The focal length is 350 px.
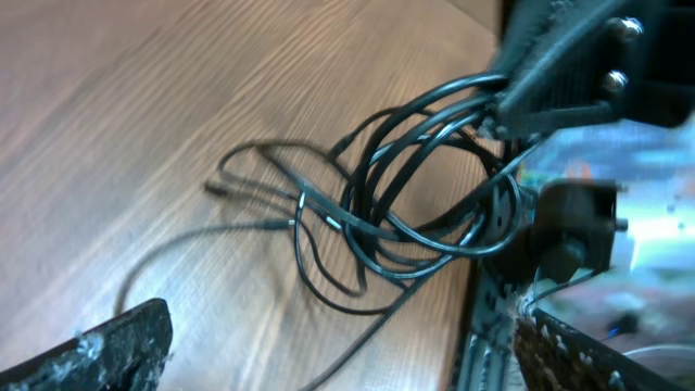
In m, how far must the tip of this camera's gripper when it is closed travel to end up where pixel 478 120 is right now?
0.09

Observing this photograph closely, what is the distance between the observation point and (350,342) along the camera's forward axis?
35.0 centimetres

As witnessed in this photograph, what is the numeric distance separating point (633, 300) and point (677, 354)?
0.24 metres

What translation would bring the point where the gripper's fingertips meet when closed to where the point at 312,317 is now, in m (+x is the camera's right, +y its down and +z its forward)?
(-0.035, 0.086, 0.252)

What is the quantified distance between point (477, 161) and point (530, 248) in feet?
0.74

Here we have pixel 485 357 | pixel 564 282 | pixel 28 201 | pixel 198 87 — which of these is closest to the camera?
pixel 28 201

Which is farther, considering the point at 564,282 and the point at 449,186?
the point at 449,186

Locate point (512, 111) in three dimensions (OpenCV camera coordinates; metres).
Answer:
(0.060, -0.031, 0.130)

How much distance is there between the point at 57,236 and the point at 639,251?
491 mm

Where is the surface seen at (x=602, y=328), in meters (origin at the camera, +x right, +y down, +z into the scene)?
(1.046, 0.547, 1.440)

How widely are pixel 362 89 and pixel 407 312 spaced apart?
31.6cm

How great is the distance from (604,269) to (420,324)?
0.604ft

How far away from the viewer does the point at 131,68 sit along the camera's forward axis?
39.1 cm

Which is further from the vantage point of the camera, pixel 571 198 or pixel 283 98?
pixel 283 98

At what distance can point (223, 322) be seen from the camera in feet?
1.03

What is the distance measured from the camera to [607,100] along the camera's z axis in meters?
0.15

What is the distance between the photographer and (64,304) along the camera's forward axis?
10.91 inches

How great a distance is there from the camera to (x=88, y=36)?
388 mm

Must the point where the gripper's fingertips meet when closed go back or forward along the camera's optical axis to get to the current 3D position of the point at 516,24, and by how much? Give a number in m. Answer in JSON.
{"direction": "forward", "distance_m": 0.046}

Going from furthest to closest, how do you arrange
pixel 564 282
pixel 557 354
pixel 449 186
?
pixel 449 186 > pixel 564 282 > pixel 557 354

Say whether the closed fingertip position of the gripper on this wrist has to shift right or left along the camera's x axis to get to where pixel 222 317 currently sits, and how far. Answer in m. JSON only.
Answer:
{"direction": "left", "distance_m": 0.113}

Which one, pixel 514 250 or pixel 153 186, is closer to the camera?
pixel 153 186

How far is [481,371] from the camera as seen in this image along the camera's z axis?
1.220ft

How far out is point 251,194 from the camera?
0.38m

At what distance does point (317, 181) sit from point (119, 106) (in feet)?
0.73

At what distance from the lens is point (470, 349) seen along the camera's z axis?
0.38 meters

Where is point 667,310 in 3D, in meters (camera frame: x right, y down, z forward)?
(1.117, 0.400, 1.225)
